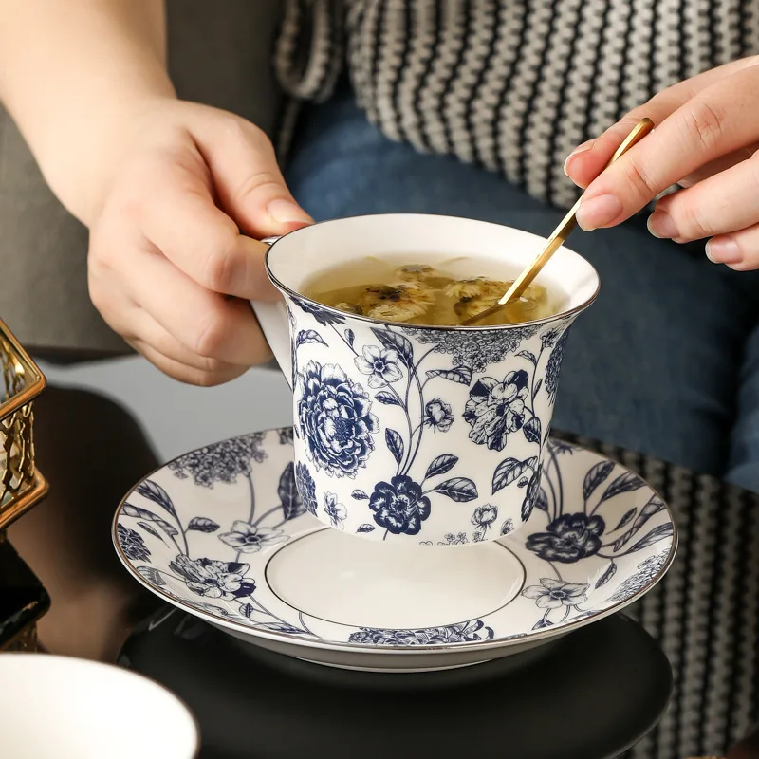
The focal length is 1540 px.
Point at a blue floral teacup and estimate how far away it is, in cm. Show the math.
Pixel: (418, 385)
Edges: (393, 214), (444, 545)
Span in pixels = √((444 − 393)² + (545 − 214)²) = 335 px
True span ≈ 8.9 cm
Distance from the camera = focal length × true span ÷ span in pixels = 1540 × 8.9 ÷ 335 = 40.9 cm
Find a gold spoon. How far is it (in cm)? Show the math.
Pixel: (557, 234)
Edges: (468, 325), (650, 120)
Span in pixels = √((650 − 468)² + (325 − 120)²) = 274 px
True span ≈ 7.4 cm
Distance from the camera = focal length × true span ÷ span in pixels = 1540 × 7.4 ÷ 274 = 41.6 cm
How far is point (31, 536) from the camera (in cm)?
43.6
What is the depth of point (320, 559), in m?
0.43
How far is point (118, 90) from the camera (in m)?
0.56
